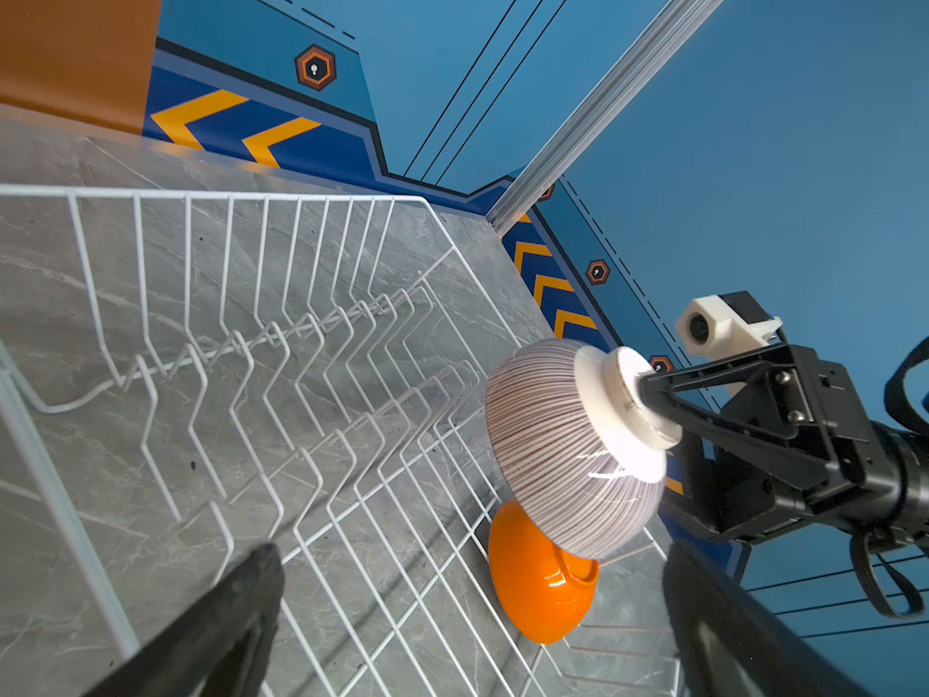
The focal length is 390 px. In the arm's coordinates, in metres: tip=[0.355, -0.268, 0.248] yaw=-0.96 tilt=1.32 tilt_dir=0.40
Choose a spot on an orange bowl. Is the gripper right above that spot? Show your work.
Orange bowl: pixel (543, 579)
Going straight down, the gripper lands at: (214, 678)
Error right in the picture ≈ 0.215 m
Error up in the picture ≈ 0.069 m
Picture right, in the arm's axes = (cos(yaw), sin(yaw)) = (cos(-0.96), sin(-0.96)) = (0.574, -0.819)
Picture up, in the arm's axes = (-sin(yaw), cos(yaw)) = (0.819, 0.574)
Move = error right * picture right + error up * picture up = 0.215 * (0.574, -0.819) + 0.069 * (0.819, 0.574) = (0.180, -0.136) m
Goal = tip + move = (0.355, -0.268) + (0.180, -0.136) = (0.535, -0.404) m
Length of the move = sqrt(0.180^2 + (-0.136)^2) = 0.226 m
Lined up (within 0.02 m)? 0.226 >= 0.02, so no
